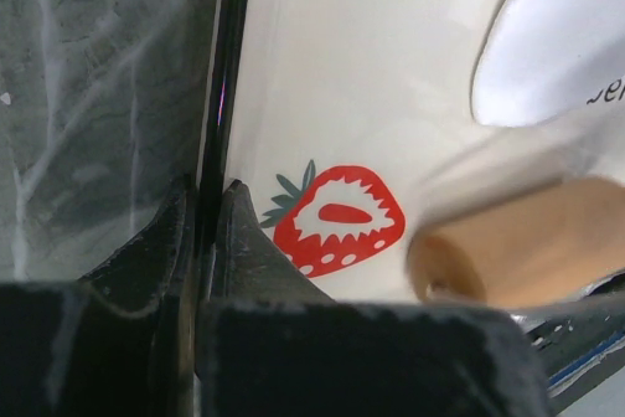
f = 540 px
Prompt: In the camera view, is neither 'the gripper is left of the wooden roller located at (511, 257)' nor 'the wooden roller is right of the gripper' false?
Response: Yes

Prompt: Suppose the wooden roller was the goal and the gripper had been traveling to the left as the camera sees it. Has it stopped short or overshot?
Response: Overshot

